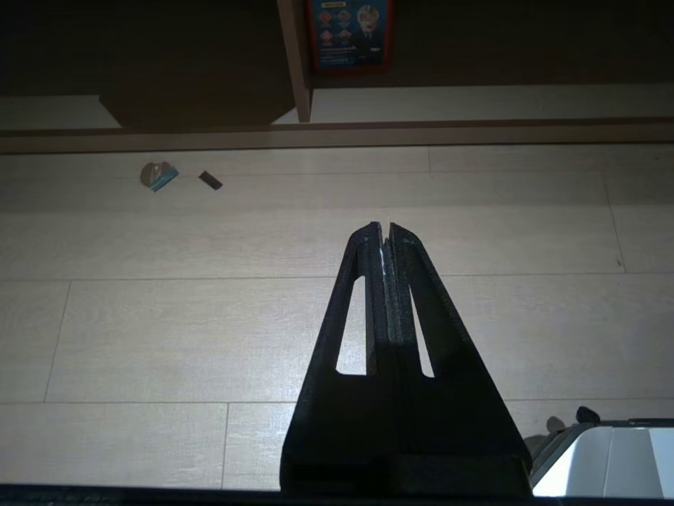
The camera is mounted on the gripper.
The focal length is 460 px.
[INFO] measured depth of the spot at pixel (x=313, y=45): 76 cm
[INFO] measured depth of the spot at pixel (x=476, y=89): 78 cm
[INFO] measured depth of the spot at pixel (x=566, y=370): 68 cm
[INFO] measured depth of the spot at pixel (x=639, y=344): 69 cm
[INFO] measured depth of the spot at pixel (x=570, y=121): 76 cm
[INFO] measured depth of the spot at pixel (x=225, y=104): 80 cm
